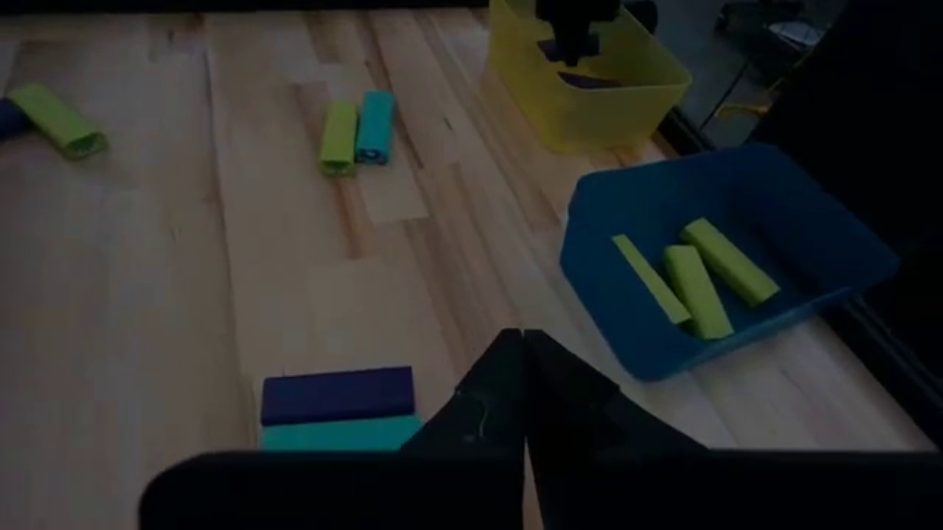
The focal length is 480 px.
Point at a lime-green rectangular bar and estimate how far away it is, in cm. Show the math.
Location: (77, 139)
Edges: (44, 133), (70, 107)
Span in the image = √((70 − 44)² + (133 − 107)²) = 37 px
Actual span ≈ 2.5 cm
Distance from the camera = focal length × actual span ÷ span in the image = 480 × 2.5 ÷ 37 = 32.4 cm
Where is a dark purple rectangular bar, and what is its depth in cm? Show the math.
Location: (361, 395)
Edges: (262, 403), (413, 390)
Span in the image = √((413 − 262)² + (403 − 390)²) = 152 px
Actual span ≈ 7.6 cm
Distance from the camera = focal length × actual span ÷ span in the image = 480 × 7.6 ÷ 152 = 24.0 cm
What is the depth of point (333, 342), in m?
0.279
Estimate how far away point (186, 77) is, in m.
0.400
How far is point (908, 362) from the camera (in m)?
0.315
